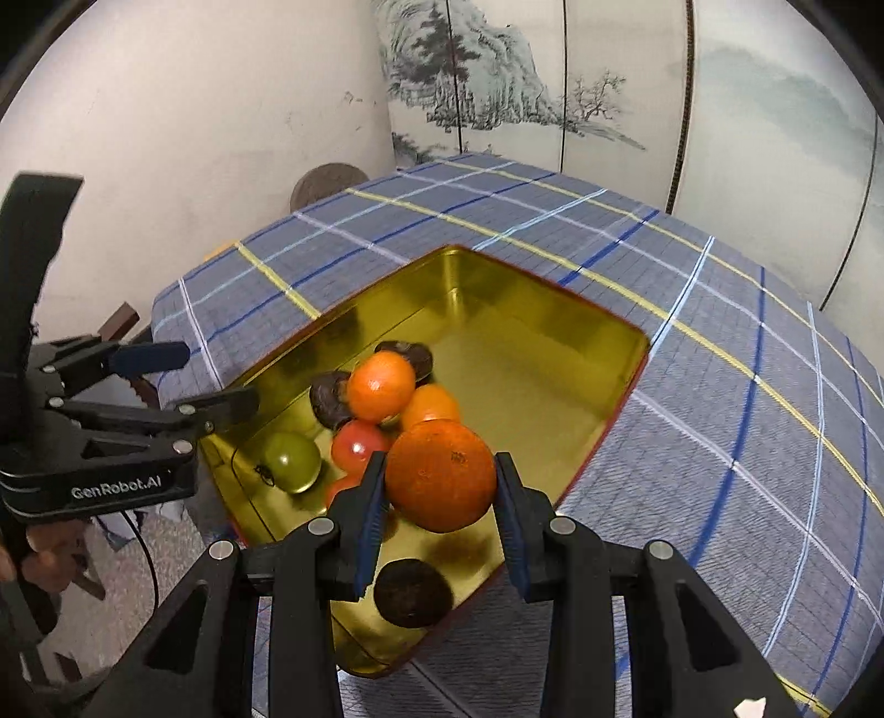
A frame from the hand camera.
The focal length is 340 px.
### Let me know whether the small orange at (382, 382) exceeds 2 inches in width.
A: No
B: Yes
A

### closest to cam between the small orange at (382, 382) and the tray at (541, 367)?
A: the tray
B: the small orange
B

